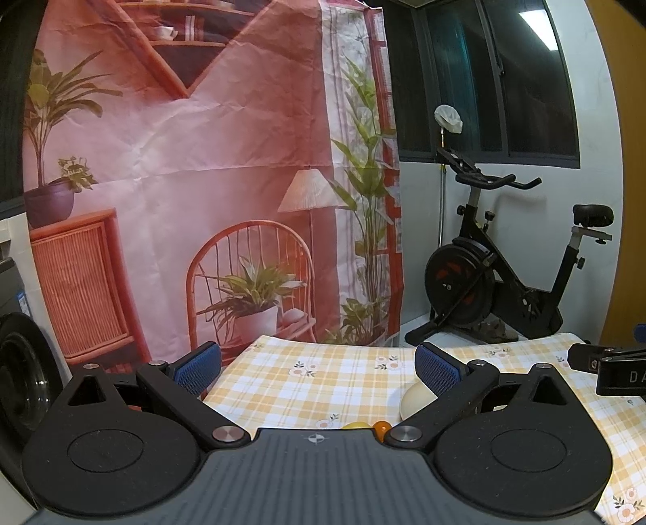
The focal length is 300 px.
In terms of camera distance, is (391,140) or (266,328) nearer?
(266,328)

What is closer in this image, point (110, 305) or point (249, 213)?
point (110, 305)

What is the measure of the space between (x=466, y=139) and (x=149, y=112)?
1.875m

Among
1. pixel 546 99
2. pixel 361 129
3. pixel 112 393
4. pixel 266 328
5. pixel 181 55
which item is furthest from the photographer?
pixel 546 99

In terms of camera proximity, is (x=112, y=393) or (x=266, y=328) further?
(x=266, y=328)

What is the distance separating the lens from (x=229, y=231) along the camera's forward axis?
73.4cm

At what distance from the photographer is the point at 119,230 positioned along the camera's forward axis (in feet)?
1.776

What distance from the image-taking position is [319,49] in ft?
2.609

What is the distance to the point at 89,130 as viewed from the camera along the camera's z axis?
446mm

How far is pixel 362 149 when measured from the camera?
3.291 ft

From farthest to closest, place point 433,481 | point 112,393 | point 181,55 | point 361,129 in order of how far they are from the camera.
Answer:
point 361,129 → point 181,55 → point 112,393 → point 433,481

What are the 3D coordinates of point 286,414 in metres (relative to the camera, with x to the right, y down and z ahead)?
(-0.055, 0.259, 0.512)

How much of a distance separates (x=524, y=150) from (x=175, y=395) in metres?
1.927

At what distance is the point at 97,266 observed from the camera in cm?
51.5

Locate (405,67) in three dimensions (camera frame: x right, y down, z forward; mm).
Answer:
(601, -1385, 1622)

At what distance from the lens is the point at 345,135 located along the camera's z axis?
939 mm

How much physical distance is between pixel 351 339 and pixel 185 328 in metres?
0.644

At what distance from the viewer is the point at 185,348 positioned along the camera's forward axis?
2.297 feet

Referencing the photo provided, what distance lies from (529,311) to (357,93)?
1.187m

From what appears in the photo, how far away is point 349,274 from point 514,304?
881 millimetres

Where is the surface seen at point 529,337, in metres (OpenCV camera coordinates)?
(1.069, 0.324, 1.215)

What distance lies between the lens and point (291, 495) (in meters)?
0.043

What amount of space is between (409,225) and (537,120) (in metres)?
1.051
